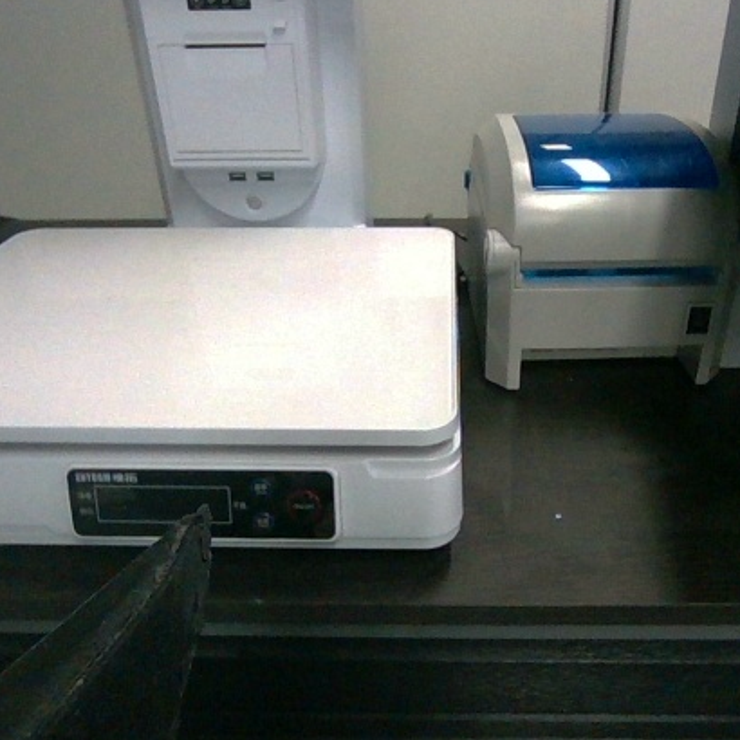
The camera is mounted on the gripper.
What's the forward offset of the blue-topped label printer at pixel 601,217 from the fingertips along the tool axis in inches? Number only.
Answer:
15.3
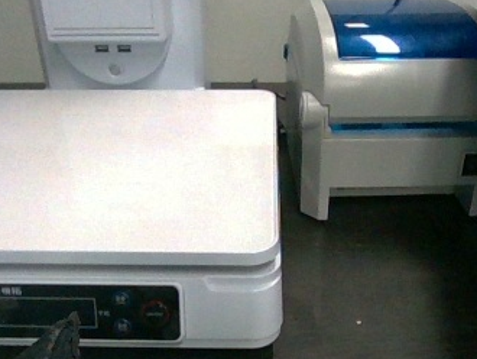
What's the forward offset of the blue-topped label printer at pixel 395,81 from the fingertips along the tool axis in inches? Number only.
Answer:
15.3
